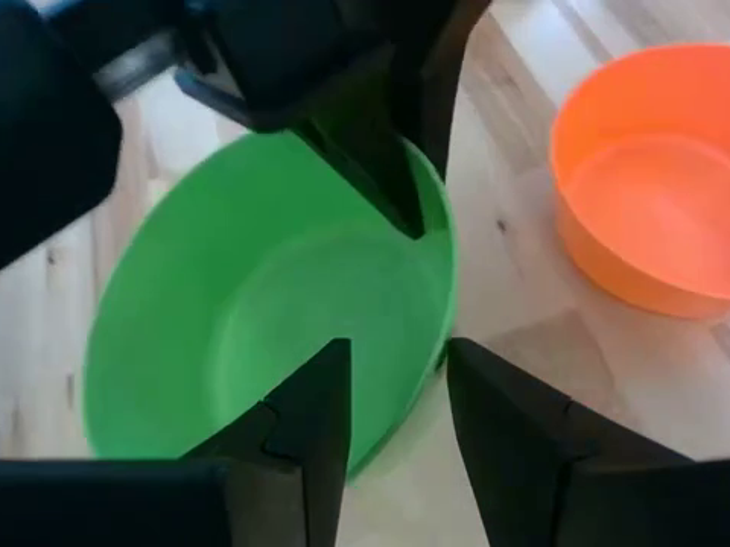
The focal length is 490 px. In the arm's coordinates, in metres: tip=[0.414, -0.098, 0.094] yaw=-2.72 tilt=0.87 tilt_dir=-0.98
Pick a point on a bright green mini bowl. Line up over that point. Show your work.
Bright green mini bowl: at (262, 304)
Going straight down, the gripper lands at: (433, 447)
Error right in the picture ≈ -0.055 m
Error up in the picture ≈ 0.043 m
Picture right, in the arm's axes = (cos(yaw), sin(yaw)) = (cos(-2.72), sin(-2.72)) = (-0.912, -0.409)
Picture up, in the arm's axes = (-sin(yaw), cos(yaw)) = (0.409, -0.912)
Move = error right × picture right + error up × picture up = -0.055 × (-0.912, -0.409) + 0.043 × (0.409, -0.912) = (0.068, -0.017) m
New position = tip + move = (0.414, -0.098) + (0.068, -0.017) = (0.482, -0.115) m
Distance to move = √(0.068² + (-0.017)²) = 0.070 m
Lined up before the move (within 0.02 m)? 0.070 ≥ 0.02, so no
